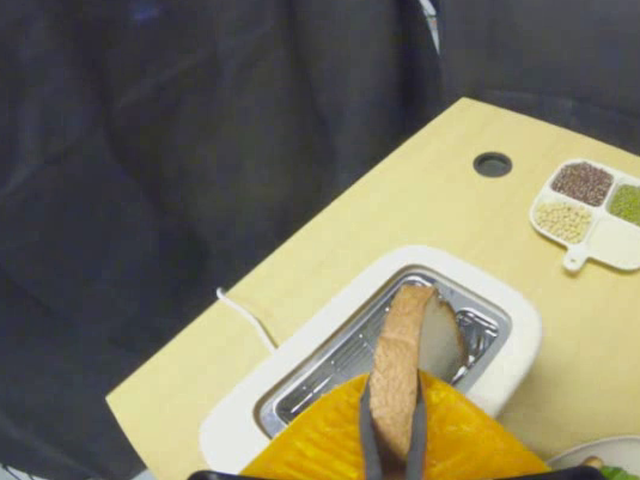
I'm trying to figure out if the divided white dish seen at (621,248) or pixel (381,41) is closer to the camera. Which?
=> The divided white dish seen at (621,248) is closer to the camera.
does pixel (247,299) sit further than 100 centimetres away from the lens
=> No.
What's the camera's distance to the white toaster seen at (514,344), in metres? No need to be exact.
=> About 0.18 metres.
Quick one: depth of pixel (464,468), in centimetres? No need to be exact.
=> The camera is 8 centimetres from pixel (464,468).
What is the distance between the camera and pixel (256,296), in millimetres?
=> Around 482 millimetres.
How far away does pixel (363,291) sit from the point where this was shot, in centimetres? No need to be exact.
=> I'd say 24 centimetres.
